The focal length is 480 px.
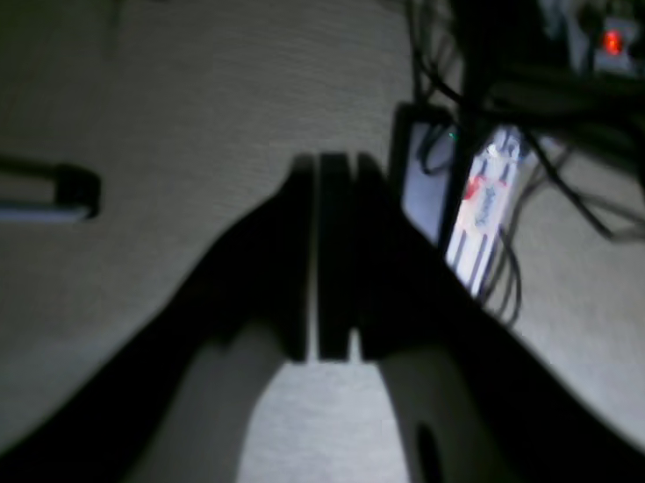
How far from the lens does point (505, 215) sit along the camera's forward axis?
2.229ft

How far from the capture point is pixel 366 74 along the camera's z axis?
0.63 meters

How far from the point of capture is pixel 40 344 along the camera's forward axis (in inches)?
32.82

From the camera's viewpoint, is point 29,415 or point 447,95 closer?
point 447,95

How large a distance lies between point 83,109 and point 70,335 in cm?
38.4

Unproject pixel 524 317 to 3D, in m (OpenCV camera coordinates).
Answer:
(0.321, 0.121, 0.750)

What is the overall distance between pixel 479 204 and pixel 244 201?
33.5 centimetres

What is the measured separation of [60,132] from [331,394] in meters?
0.58

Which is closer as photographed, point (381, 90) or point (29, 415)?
point (381, 90)

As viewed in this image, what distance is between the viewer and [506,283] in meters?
0.73

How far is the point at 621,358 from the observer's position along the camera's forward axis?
76.5 centimetres

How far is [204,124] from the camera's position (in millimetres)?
676

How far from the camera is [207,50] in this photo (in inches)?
25.27

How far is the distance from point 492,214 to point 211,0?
46.7 centimetres

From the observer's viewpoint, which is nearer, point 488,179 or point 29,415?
point 488,179

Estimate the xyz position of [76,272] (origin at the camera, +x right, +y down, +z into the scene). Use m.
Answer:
(-0.395, 0.049, 0.777)

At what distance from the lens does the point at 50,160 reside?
28.22 inches

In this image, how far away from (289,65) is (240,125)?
0.11 metres

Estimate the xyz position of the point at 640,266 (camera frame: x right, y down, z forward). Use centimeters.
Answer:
(48.7, 3.9, 71.6)

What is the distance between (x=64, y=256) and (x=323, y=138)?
45.8cm

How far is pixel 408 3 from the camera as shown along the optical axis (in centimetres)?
59.4
